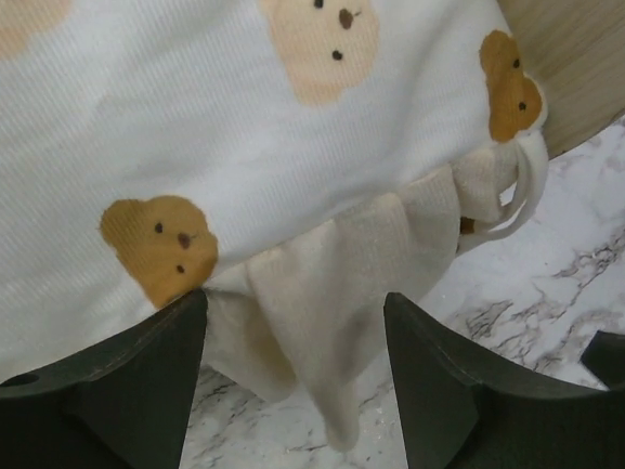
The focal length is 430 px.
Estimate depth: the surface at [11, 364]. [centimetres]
13.2 centimetres.
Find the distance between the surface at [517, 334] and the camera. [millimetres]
299 millimetres.
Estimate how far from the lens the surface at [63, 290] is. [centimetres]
12.7 centimetres.
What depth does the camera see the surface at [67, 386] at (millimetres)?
68 millimetres.
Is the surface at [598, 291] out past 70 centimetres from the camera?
No.
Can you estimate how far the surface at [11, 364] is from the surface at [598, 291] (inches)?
14.2 inches.
